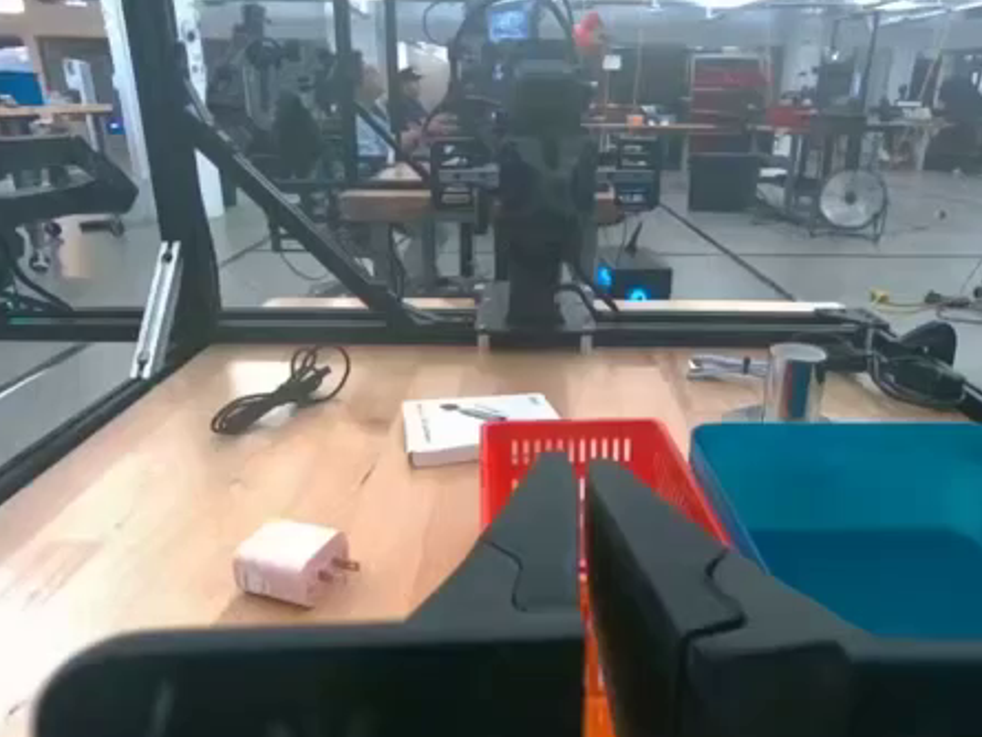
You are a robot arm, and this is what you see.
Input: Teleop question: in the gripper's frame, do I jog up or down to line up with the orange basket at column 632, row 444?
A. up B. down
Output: B. down
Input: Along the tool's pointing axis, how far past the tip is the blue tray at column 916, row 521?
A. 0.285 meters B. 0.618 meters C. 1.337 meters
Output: A. 0.285 meters
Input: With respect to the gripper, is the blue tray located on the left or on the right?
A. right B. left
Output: A. right
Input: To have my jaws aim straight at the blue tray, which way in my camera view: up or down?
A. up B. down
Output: B. down
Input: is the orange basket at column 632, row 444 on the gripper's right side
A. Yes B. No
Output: A. Yes
